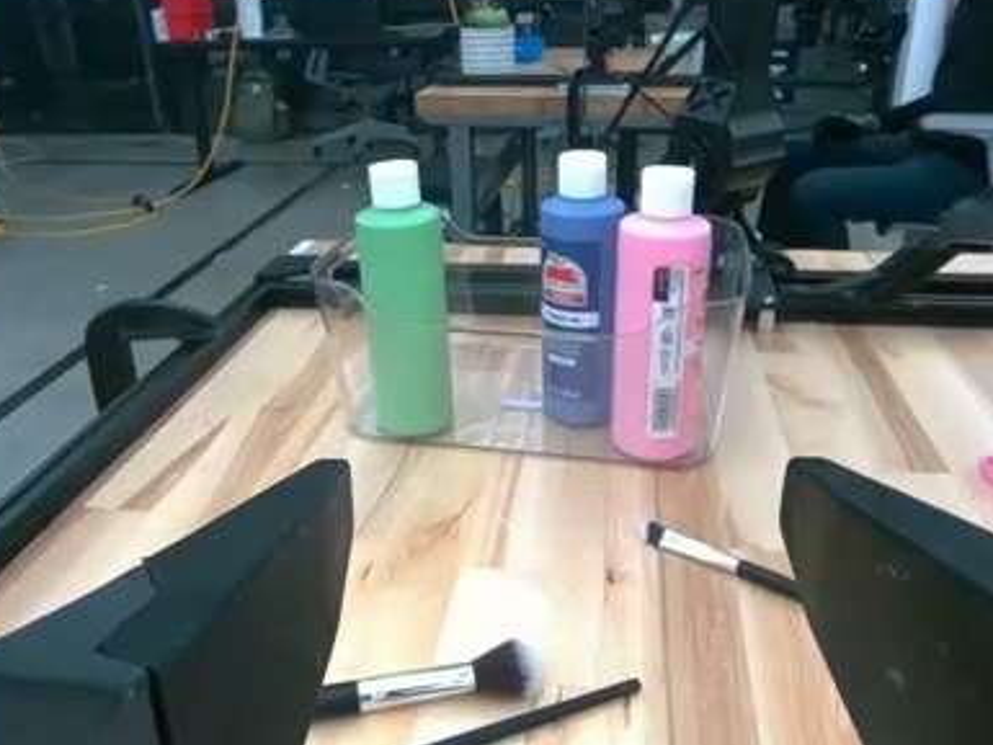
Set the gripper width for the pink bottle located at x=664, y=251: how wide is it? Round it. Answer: 2 inches wide.
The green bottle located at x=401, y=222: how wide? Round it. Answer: The green bottle located at x=401, y=222: about 2 inches.
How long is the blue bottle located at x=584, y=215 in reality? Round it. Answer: My estimate is 6 inches.
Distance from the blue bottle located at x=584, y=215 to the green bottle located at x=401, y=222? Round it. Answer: Straight line: 4 inches.
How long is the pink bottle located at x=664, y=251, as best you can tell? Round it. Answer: Roughly 7 inches at its longest.
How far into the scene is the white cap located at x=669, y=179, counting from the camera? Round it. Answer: Close to 17 inches.
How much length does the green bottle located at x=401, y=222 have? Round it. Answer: around 6 inches
